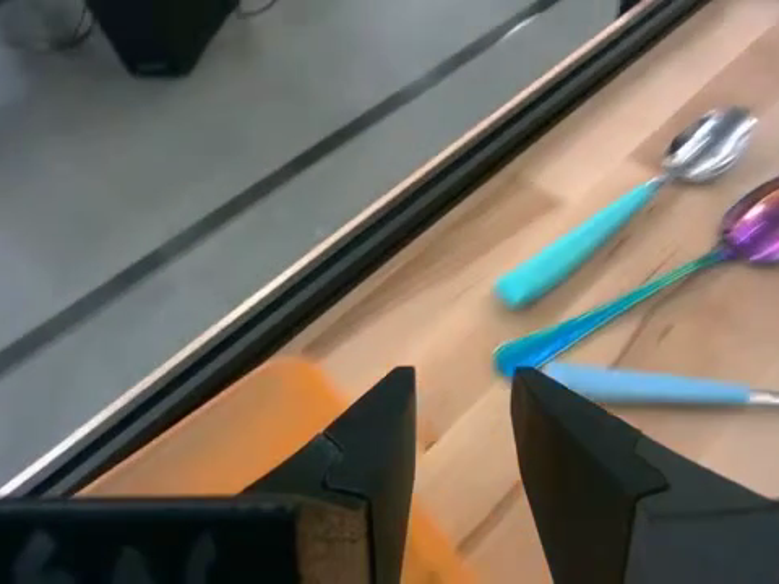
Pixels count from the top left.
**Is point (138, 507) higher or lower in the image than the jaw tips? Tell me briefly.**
In the image, point (138, 507) appears lower than the jaw tips.

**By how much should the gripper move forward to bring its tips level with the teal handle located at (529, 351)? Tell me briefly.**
0.138 metres from the fingertips.

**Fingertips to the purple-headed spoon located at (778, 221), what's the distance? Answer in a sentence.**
It measures 0.242 metres.

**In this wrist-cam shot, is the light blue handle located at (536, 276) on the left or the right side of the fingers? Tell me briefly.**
Right!

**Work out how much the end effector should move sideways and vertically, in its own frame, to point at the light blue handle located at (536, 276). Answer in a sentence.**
It's 0.051 metres to the right and 0.028 metres down.

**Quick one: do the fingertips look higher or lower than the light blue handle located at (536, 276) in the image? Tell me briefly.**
The fingertips are lower in the image.

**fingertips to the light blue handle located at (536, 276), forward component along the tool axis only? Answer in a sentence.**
It's 0.164 metres.

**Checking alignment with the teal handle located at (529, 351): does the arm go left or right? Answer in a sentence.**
The answer is right.

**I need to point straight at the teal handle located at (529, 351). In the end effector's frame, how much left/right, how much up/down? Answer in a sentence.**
To line the gripper up with the teal handle located at (529, 351) in its own frame, it should move 0.045 metres to the right and 0.058 metres down.

